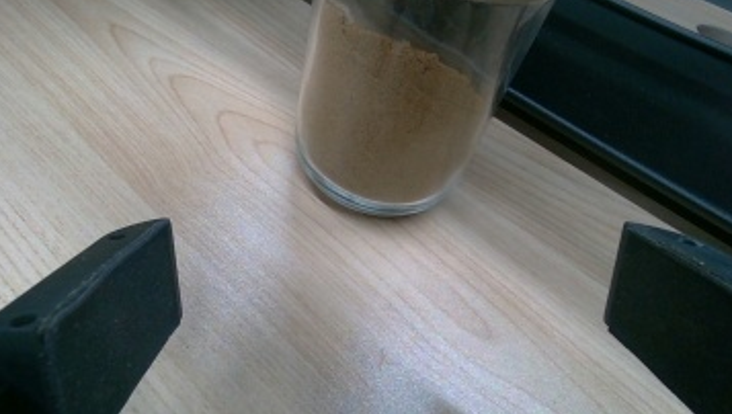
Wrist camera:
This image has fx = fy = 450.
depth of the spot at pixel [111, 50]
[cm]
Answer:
It's about 15.7 centimeters away.
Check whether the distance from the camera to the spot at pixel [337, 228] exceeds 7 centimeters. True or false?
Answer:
true
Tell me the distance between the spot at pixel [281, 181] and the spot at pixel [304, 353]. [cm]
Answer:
Approximately 5.3 centimeters.
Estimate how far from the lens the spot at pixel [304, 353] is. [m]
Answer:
Roughly 0.097 meters from the viewpoint.
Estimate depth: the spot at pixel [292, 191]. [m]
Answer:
0.129 meters from the camera.
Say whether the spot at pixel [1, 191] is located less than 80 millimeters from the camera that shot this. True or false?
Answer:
false
